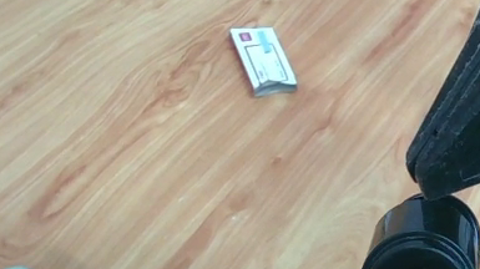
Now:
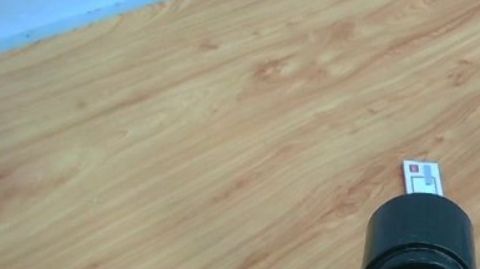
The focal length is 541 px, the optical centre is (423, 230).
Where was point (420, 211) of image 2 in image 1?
moved
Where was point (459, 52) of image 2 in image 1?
out of view
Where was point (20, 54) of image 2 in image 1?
out of view
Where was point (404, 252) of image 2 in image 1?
moved
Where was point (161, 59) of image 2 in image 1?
out of view
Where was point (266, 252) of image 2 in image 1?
[81, 164]
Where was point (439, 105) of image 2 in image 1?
out of view
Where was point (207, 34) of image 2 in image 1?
out of view
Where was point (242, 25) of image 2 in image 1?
out of view
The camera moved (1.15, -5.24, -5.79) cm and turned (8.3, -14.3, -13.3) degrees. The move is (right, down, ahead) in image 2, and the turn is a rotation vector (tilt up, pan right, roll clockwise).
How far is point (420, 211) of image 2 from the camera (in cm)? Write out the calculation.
Same point in image 1: it moved, so can't triangulate
Depth ≈ 13.0 cm
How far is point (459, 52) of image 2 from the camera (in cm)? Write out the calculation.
Same point in image 1: out of view, so can't triangulate
Depth ≈ 70.6 cm
